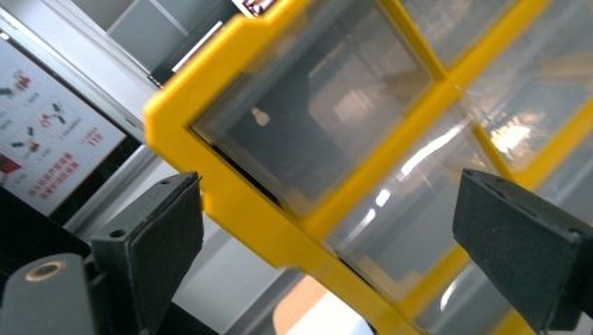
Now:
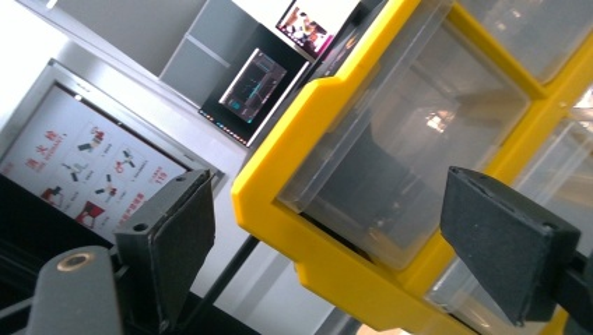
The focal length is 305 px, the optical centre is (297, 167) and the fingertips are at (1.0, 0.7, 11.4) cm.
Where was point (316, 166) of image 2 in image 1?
[231, 105]
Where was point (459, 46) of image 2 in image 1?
[381, 19]
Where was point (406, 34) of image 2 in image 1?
out of view
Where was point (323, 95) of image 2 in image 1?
[247, 32]
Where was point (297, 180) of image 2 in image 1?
[212, 115]
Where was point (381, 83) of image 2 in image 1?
[302, 31]
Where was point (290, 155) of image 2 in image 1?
[207, 85]
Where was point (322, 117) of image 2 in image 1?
[243, 54]
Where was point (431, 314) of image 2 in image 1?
[325, 257]
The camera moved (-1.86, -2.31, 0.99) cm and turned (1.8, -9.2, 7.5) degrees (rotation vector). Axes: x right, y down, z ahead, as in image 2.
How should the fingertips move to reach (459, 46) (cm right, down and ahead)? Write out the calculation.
Match in image 1: (381, 19)
Lens distortion: small
Without the rotation = (381, 19) rotated by (-1.8, 9.2, -7.5) degrees = (414, 10)
Shift in x = 414 - 459 = -45 px
Pixels from centre = 414 - 297 = 117 px
Depth = (focal length * move right - pixels from centre * move ahead) / shift = (305 * (-1.86) - 117 * 0.99) / (-45) = (-567.3 - 115.83) / (-45) = -683.13 / (-45) = 15.2 cm
Right of the camera = (x - centre x) * depth / focal length = (459 - 297) * 15.2 / 305 = 8.1 cm
Down from the camera = (y - centre y) * depth / focal length = (46 - 167) * 15.2 / 305 = -6.0 cm
Offset = (right, down, depth) - fingertips = (8.1, -6.0, 15.2) - (1.0, 0.7, 11.4) = (7.1, -6.7, 3.8) cm
Would closing now pinch that exact spot? no
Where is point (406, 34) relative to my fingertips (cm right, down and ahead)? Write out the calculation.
Match in image 1: out of view, so can't triangulate
Estimated depth ~ 13.0 cm
Right of the camera = (x - centre x) * depth / focal length = (406 - 297) * 13.0 / 305 = 4.6 cm
Down from the camera = (y - centre y) * depth / focal length = (34 - 167) * 13.0 / 305 = -5.7 cm
Offset = (right, down, depth) - fingertips = (4.6, -5.7, 13.0) - (1.0, 0.7, 11.4) = (3.6, -6.4, 1.6) cm
Would closing now pinch that exact spot? no
